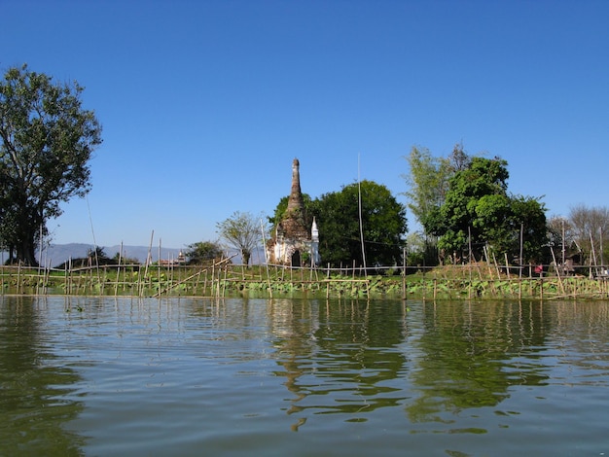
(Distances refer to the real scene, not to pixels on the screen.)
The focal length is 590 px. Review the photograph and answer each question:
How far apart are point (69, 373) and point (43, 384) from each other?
1.71ft

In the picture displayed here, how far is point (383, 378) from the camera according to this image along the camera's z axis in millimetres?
6121

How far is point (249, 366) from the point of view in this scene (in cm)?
680

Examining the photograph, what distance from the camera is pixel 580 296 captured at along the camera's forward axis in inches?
749

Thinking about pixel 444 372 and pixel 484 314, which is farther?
pixel 484 314

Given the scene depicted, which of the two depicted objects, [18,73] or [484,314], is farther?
[18,73]

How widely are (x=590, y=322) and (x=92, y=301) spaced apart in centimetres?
1344

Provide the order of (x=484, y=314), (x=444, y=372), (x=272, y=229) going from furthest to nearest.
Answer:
(x=272, y=229) > (x=484, y=314) > (x=444, y=372)

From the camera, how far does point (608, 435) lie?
13.9ft

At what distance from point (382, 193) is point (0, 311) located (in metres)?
33.9

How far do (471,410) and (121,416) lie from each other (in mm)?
2844

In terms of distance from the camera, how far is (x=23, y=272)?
2584cm

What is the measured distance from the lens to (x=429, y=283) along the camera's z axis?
2388 centimetres

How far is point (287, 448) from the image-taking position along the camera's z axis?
12.8 ft

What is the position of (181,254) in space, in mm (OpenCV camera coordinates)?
(-7794, 1633, 37156)

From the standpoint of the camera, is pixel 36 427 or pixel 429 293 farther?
pixel 429 293

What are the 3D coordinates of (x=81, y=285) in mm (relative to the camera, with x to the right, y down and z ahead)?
(-8919, 2274, 23438)

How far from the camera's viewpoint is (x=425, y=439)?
4.12 meters

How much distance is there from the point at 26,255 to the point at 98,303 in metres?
19.1

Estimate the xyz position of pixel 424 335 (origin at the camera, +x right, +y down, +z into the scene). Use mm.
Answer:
(2009, 1798, 9812)

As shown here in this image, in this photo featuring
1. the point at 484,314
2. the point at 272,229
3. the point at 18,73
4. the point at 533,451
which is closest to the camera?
the point at 533,451

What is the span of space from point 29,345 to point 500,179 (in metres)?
31.4

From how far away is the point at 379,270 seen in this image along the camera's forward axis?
37.0 meters
